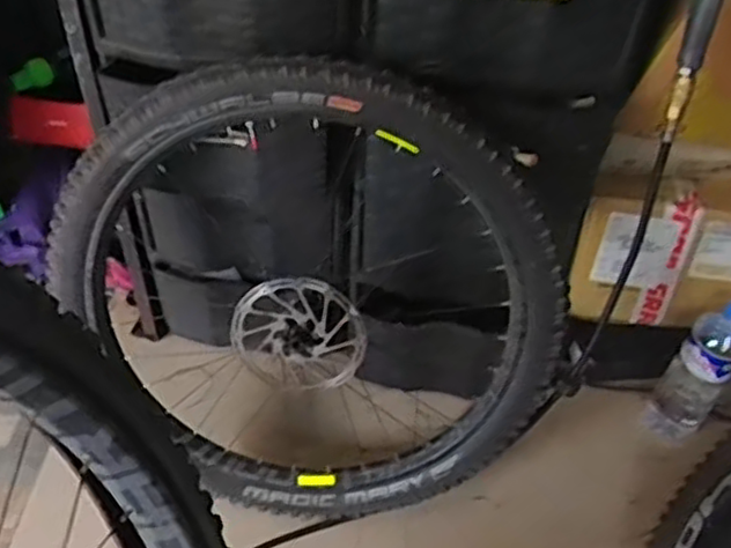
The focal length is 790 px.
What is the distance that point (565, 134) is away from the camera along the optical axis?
3.359 ft

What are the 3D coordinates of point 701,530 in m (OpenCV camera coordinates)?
(0.468, 0.357, 1.108)

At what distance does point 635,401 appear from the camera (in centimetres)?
136.3

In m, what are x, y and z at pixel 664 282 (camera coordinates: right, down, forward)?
(0.450, 0.013, 1.198)

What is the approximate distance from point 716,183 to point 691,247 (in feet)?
0.362

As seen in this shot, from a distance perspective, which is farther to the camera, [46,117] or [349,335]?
[46,117]

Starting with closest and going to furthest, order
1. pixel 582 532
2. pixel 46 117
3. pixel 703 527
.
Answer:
pixel 703 527 → pixel 582 532 → pixel 46 117

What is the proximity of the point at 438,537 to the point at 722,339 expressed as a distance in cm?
52.8

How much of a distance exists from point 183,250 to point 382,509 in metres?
0.513

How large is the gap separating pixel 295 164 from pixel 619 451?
2.412ft

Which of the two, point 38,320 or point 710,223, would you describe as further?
point 710,223

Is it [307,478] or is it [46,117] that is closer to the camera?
[307,478]

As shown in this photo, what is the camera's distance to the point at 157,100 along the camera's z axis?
90.6 cm

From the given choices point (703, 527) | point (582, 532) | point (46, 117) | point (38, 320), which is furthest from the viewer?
point (46, 117)

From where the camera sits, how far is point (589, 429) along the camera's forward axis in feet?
4.408

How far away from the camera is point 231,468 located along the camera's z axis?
118.4 centimetres

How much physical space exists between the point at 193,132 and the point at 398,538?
2.161 ft

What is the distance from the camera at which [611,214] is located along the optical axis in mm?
1131

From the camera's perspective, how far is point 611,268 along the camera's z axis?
118.8cm

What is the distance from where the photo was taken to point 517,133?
1.039 metres

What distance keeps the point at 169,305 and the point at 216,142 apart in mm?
454

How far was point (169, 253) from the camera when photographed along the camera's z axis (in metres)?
1.276

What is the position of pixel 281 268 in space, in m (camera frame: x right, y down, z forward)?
(-0.132, -0.008, 1.230)
